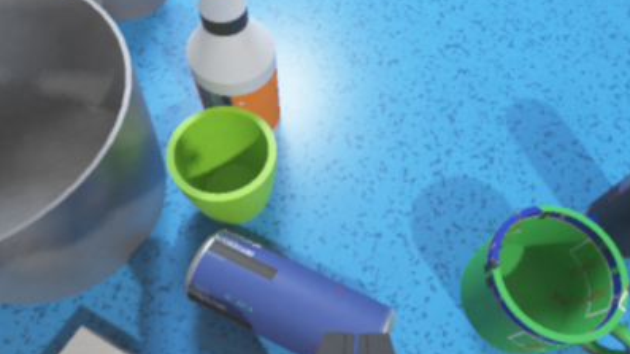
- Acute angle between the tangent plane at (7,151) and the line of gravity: 90°
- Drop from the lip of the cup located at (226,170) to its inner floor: 6.6cm
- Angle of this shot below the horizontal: 65°
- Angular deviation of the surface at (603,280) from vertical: 0°
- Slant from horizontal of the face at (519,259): 0°
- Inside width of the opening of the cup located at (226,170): 6.3cm
